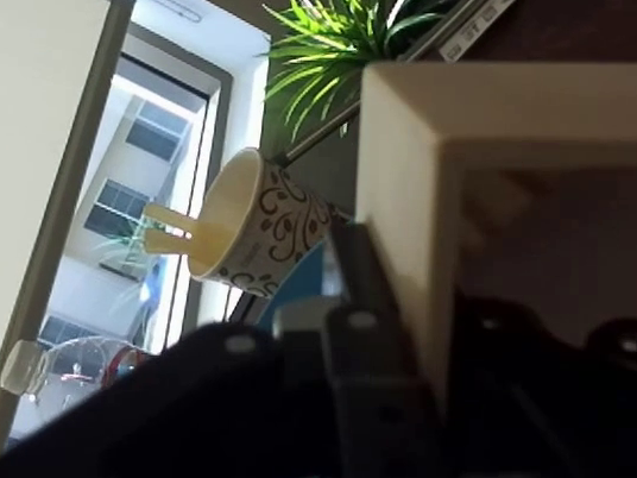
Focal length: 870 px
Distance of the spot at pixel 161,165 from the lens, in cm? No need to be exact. Depth: 207 centimetres.
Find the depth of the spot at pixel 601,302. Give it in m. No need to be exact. The depth is 0.18 metres.
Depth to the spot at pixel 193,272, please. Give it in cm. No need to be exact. Estimated at 56 centimetres.
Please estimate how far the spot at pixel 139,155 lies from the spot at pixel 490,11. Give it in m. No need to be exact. 1.55 metres or so.
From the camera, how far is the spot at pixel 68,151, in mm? Its depth is about 1444 millimetres.
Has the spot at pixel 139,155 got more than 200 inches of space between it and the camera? no
